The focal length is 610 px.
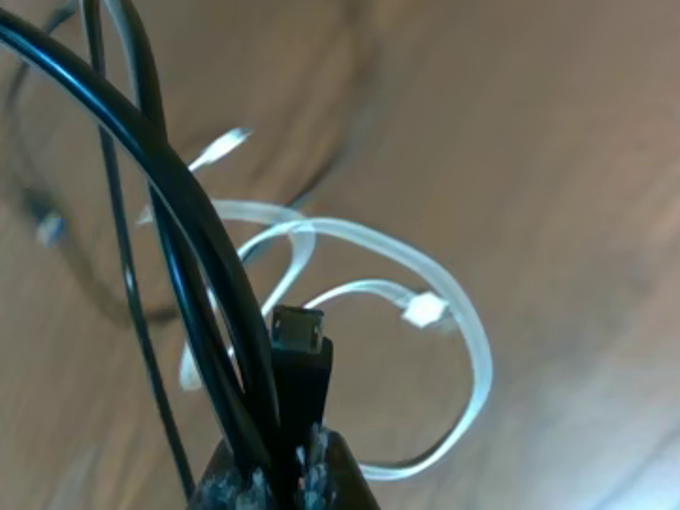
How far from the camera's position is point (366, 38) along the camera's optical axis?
378 millimetres

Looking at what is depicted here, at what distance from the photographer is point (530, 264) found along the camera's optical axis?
0.350 metres

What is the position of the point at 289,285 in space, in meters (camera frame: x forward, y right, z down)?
(0.377, -0.032, 0.019)

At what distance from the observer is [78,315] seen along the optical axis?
408 millimetres

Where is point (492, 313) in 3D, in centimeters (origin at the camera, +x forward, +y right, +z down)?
(35.2, 8.4, 3.3)

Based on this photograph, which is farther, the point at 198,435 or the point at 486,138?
the point at 198,435

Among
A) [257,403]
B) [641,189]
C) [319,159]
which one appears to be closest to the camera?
[257,403]

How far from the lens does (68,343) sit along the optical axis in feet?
1.339

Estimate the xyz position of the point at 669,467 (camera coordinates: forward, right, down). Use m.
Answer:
(0.330, 0.168, 0.110)

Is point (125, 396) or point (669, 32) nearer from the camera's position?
point (669, 32)

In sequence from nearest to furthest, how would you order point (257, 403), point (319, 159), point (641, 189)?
point (257, 403), point (641, 189), point (319, 159)

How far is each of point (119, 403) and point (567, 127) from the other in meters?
0.324

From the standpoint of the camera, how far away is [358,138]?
1.229ft

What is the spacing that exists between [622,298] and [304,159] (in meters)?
0.193

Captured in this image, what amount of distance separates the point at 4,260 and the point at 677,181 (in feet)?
1.409

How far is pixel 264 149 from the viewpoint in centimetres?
38.7

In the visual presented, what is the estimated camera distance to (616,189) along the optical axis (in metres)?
0.344

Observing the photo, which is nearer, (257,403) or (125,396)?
(257,403)

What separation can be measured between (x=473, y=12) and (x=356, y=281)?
6.59 inches

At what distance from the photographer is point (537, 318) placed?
348mm

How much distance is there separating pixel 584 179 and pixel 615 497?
6.66 inches

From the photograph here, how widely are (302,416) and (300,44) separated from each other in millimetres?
329

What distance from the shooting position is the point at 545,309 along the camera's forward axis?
347 mm
